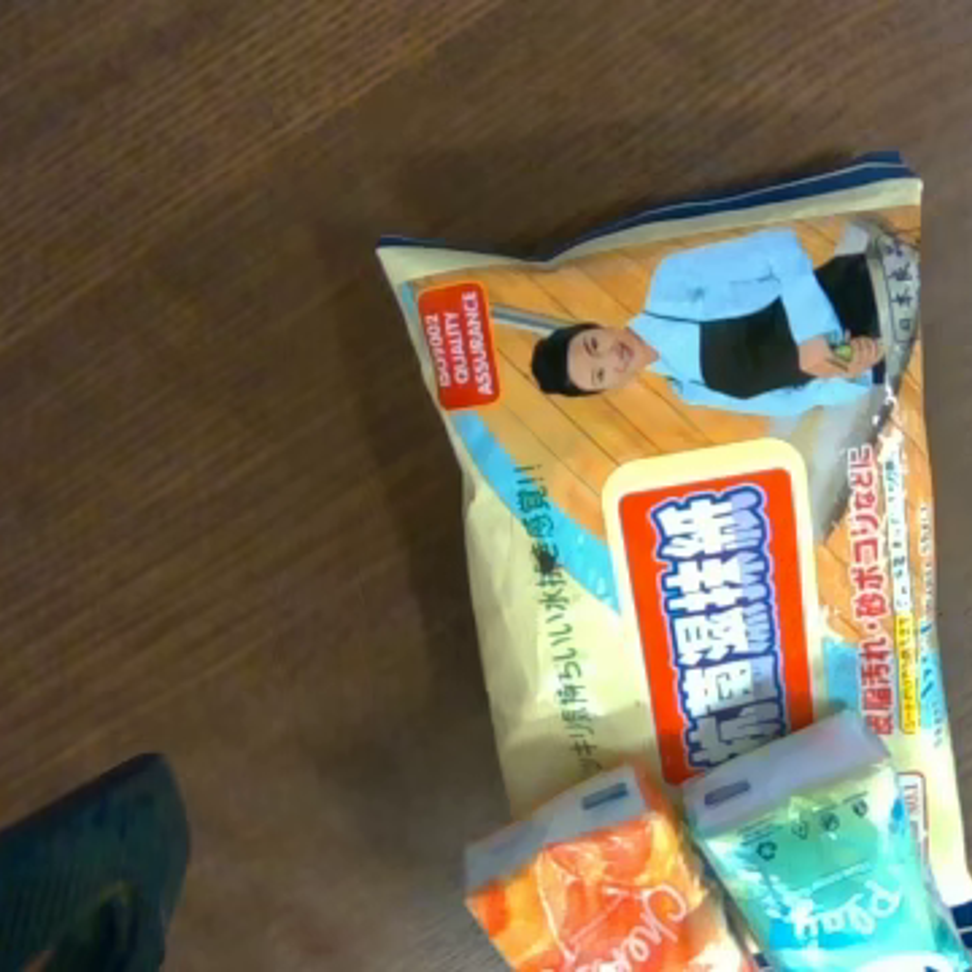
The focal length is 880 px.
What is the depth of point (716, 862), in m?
0.22
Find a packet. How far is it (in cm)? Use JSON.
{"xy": [687, 441], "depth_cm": 20.9}
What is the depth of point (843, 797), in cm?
21.0
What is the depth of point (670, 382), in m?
0.21
